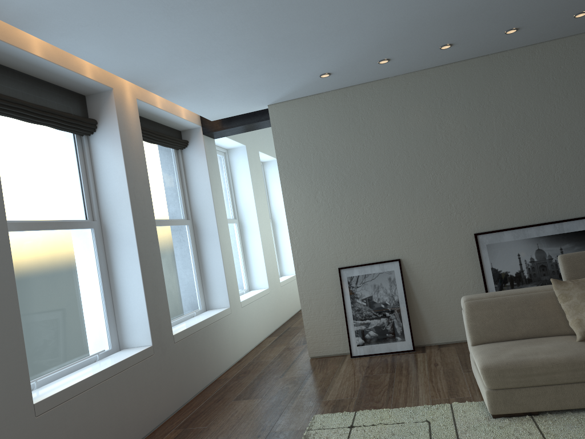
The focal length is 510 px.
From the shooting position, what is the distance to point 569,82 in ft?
17.1

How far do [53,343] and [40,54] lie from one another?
2.13 m

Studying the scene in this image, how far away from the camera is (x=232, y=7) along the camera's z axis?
3.38 metres

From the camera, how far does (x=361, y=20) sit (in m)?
3.96

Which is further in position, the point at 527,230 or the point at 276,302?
the point at 276,302

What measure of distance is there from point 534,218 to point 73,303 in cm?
452

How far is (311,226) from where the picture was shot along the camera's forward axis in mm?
5854

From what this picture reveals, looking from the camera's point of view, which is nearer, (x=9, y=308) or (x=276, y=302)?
(x=9, y=308)

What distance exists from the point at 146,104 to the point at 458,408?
13.1 ft

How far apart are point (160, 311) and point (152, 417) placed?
0.93 meters

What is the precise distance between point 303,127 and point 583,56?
9.81ft

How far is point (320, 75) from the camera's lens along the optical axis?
5.15 meters

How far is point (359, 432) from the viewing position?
11.4ft

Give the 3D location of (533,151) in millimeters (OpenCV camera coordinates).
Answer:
(2527, -709, 5304)

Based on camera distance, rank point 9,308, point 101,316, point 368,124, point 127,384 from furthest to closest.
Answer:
1. point 368,124
2. point 101,316
3. point 127,384
4. point 9,308

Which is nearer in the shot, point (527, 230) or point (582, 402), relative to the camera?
point (582, 402)

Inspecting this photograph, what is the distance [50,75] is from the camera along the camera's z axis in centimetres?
403

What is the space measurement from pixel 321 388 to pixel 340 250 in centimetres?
166

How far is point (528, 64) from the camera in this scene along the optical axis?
5309mm

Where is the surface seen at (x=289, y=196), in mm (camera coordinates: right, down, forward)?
(-37, -270, 5912)

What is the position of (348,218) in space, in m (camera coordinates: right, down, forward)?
(0.64, -0.01, 5.75)

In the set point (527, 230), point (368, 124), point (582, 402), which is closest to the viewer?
point (582, 402)

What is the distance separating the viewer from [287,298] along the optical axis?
29.8 feet
